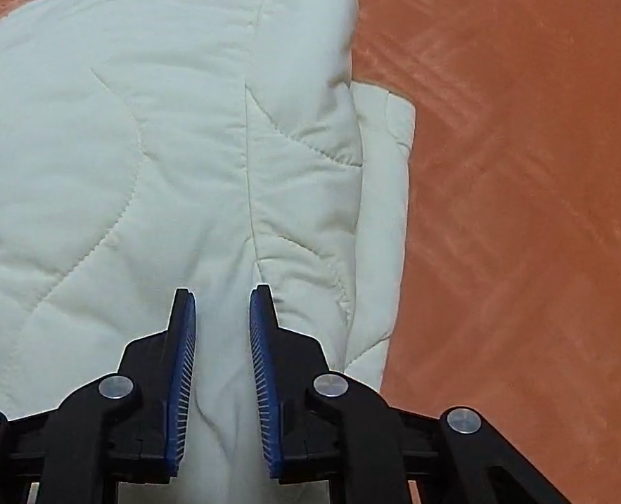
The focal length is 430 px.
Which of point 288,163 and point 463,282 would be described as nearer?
point 288,163

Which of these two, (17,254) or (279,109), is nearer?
(17,254)

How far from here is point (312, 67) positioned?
0.503 ft

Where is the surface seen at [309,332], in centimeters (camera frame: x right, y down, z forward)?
(0.0, 2.2, 12.1)

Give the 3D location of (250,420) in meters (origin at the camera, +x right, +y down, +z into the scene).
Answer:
(-0.014, 0.043, 0.106)

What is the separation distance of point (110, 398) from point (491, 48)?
37.5 centimetres

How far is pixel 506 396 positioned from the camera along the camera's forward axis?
0.21 metres

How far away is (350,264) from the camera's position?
138 millimetres

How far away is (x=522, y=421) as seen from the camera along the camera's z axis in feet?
0.68

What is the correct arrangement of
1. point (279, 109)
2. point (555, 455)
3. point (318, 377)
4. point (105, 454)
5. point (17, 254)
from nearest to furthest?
point (105, 454), point (318, 377), point (17, 254), point (279, 109), point (555, 455)

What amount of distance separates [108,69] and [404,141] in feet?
0.45

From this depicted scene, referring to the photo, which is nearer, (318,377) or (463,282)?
(318,377)

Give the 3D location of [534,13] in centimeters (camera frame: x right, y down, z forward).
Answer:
(24.2, -22.7, 35.6)

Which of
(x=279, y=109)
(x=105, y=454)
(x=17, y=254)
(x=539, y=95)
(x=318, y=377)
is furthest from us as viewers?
(x=539, y=95)

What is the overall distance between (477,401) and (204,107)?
0.19 meters

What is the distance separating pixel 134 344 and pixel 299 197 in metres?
0.07

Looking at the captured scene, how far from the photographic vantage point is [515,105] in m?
0.30

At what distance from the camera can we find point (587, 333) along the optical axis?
228 mm

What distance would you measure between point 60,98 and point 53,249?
6.8cm

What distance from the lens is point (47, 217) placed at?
0.394 ft

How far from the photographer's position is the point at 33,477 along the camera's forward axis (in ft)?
0.19

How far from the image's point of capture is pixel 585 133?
28.9 cm

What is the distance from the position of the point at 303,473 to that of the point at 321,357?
0.096 ft
